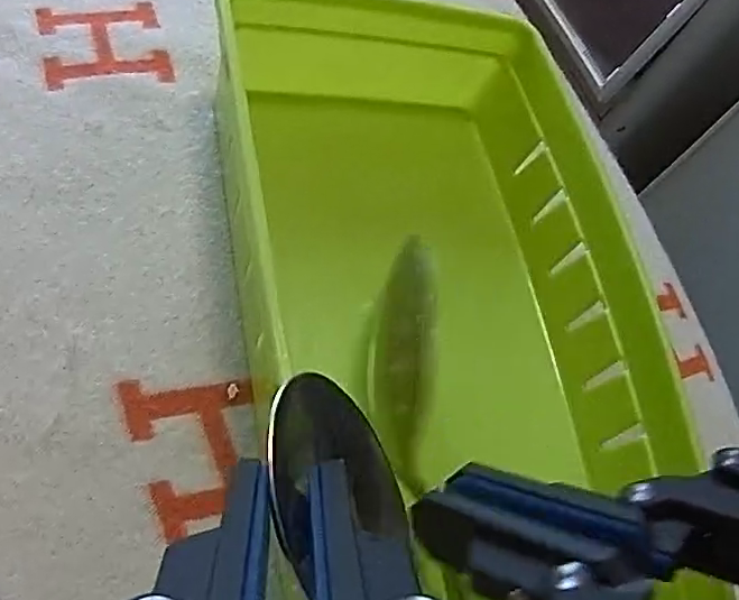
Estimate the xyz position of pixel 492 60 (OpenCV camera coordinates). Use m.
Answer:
(0.047, -0.089, 0.243)

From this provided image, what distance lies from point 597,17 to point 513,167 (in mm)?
553

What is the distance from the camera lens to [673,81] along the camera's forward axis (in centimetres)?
64.9

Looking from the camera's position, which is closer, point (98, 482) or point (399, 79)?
point (98, 482)

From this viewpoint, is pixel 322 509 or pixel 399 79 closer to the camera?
pixel 322 509

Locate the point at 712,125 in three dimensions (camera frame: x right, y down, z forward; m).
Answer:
(0.379, -0.187, 0.670)

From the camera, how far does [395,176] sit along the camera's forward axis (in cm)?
23.8

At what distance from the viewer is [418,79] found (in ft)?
0.799

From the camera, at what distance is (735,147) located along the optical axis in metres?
0.592

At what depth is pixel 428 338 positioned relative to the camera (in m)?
0.209

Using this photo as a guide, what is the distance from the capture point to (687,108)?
26.36 inches

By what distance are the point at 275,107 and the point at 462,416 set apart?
0.122 metres

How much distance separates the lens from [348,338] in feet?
0.668

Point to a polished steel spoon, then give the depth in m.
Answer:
[326,421], 0.127 m

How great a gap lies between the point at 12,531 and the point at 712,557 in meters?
0.164

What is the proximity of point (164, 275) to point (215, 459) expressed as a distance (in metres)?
0.056

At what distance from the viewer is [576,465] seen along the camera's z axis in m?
0.212
